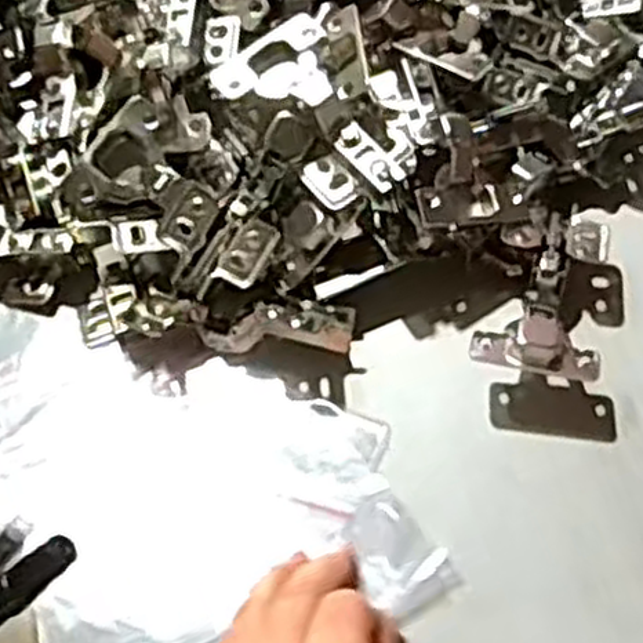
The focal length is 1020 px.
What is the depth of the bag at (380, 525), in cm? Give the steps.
Edges: (297, 404), (404, 622)
Actual span: about 11.3 cm
Apparent span = sqrt((404 - 297)^2 + (622 - 404)^2) = 243 px
Depth = focal length * actual span / apparent span = 1020 * 11.3 / 243 = 47.4 cm
